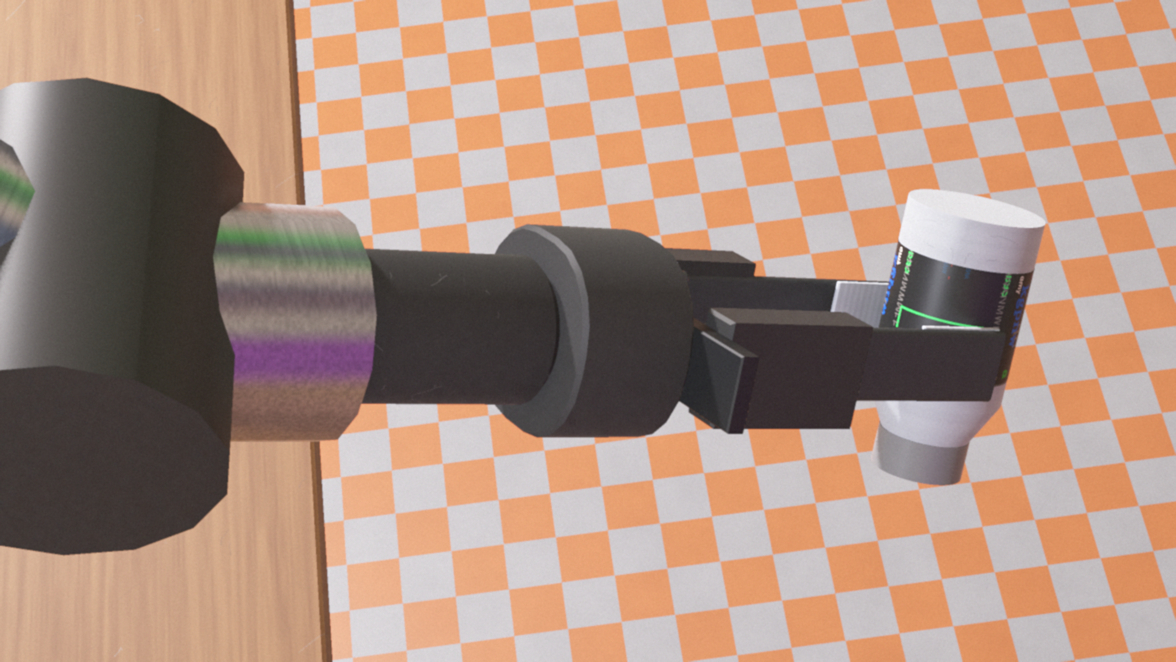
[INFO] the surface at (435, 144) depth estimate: 239 cm.
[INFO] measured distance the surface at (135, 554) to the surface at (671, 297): 56 cm.
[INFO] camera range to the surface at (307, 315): 57 cm.
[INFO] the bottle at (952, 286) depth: 69 cm.
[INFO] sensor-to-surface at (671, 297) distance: 63 cm.
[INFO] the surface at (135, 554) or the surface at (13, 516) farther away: The surface at (135, 554).
